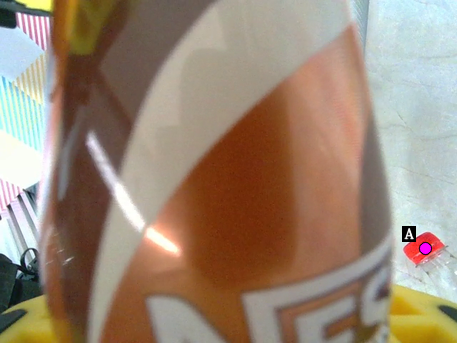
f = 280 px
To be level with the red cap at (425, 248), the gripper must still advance 12 centimeters.
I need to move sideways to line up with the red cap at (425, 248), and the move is 17 centimeters to the right.
